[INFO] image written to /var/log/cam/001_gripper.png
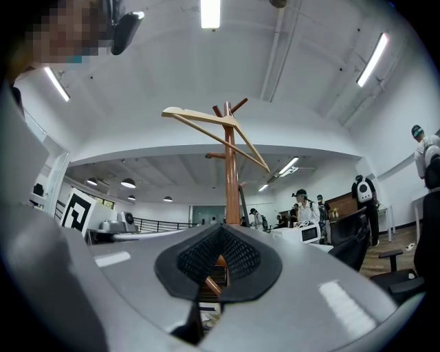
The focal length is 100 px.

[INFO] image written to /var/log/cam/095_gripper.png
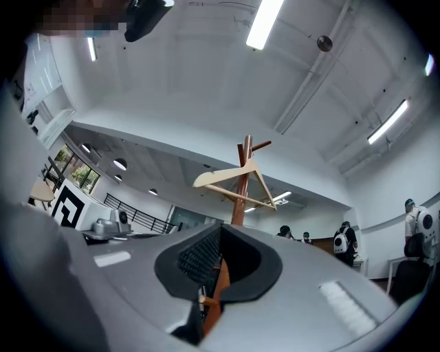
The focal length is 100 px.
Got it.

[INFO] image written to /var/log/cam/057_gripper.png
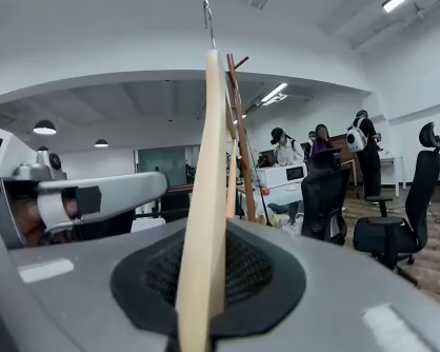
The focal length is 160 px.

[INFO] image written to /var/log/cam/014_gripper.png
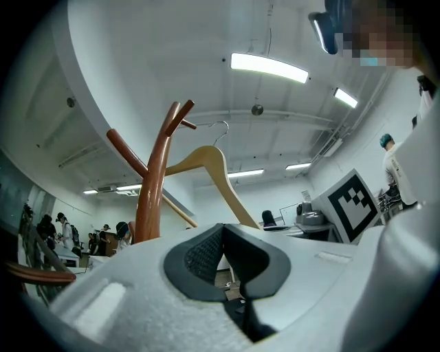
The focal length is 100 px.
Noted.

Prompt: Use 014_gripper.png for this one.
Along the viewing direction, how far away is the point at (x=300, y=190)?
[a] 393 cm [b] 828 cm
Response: a

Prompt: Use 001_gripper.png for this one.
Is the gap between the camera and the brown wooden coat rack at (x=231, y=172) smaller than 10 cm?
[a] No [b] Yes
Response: a

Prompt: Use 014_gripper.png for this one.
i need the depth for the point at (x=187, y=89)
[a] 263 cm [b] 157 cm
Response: b

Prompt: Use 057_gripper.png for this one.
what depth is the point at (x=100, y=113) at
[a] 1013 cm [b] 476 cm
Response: b

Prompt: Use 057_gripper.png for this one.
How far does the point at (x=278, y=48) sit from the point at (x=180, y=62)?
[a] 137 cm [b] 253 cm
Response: a

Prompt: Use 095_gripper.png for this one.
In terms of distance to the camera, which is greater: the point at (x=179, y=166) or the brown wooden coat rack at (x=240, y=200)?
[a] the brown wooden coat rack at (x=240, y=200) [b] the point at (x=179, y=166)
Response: b

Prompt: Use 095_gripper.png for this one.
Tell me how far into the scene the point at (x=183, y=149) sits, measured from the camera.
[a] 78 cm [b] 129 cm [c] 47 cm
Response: b

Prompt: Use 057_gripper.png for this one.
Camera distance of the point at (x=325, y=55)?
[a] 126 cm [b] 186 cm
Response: b

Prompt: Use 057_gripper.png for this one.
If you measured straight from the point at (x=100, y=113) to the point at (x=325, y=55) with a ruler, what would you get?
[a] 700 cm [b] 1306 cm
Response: a

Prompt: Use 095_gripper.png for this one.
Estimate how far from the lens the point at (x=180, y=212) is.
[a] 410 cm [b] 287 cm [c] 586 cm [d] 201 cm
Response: c

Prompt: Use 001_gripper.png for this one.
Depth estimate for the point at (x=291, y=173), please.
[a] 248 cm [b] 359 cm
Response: b

